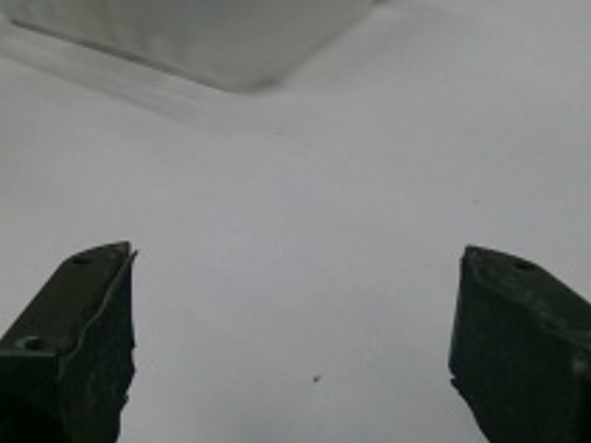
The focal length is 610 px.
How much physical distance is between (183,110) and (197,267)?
9.4cm

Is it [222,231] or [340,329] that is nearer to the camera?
[340,329]

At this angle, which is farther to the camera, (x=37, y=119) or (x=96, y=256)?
(x=37, y=119)

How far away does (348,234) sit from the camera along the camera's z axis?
0.660ft

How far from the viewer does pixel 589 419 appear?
0.071 meters

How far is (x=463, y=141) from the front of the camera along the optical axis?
23.1cm

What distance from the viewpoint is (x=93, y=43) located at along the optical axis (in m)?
0.315

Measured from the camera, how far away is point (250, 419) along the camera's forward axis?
155 millimetres

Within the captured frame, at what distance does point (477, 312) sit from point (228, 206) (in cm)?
13.5

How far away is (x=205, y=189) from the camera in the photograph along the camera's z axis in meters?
0.225

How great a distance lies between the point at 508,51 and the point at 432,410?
0.581 ft

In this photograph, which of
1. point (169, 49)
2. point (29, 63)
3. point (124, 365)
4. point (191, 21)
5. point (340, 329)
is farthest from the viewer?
point (29, 63)

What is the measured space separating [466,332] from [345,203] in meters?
0.118

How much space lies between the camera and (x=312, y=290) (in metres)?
0.185

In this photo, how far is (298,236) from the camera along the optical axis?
7.94 inches

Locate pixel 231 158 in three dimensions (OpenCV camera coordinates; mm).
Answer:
(-25, -24, 236)

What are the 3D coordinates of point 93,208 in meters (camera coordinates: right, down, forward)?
(-0.076, -0.005, 0.222)
